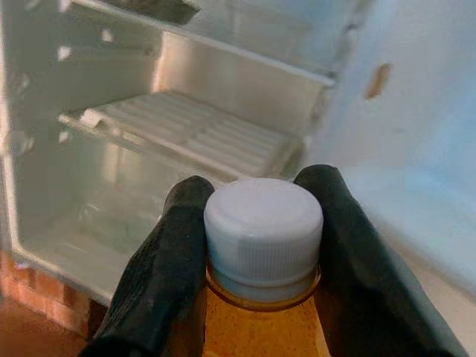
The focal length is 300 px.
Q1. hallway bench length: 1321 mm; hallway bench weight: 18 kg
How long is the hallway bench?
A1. 1321 mm

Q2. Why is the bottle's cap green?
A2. The bottle's cap is white, not green.

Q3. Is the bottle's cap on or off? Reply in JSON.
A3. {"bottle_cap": "on"}

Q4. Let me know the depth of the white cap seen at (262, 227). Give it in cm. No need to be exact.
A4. 6

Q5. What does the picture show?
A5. Black gripper fingers hold an amber bottle with a white cap in front of a mostly empty, open fridge-like compartment with pale shelves.

